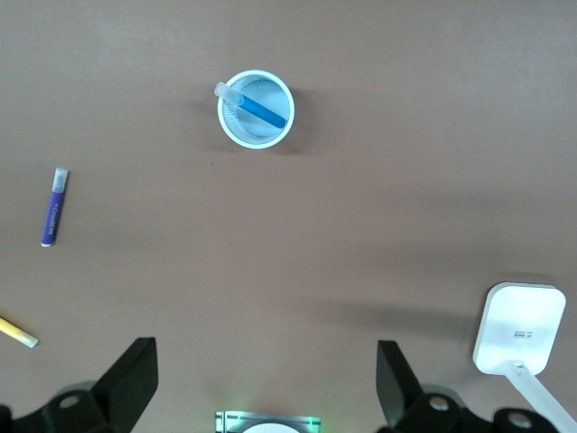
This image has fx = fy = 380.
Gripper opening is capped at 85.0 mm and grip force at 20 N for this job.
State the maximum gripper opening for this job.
85.0 mm

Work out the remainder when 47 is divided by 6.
5

How far into the scene is the spot at (236, 147), counting from the camera? Use a full sentence.
Seen from the camera, the spot at (236, 147) lies at a depth of 54.9 centimetres.

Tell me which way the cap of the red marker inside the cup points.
That marker is blue, not red; its cap points to the upper left.

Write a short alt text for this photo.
Markers and a cup on a plain tabletop

i need the depth for the purple pen @ (54, 207)
Use a full sentence.
From the viewpoint of this photo, the purple pen @ (54, 207) is 58.1 centimetres away.

Please report the distance between the lens and the spot at (183, 195). Use a full sentence.
The distance between the camera and the spot at (183, 195) comes out to 57.4 centimetres.

in the picture how much farther away the spot at (275, 276) is than the spot at (159, 37)
Use a full sentence.
The extra depth of the spot at (275, 276) over the spot at (159, 37) is 10.0 centimetres.

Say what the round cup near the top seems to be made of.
The round cup seems to be made of plastic.

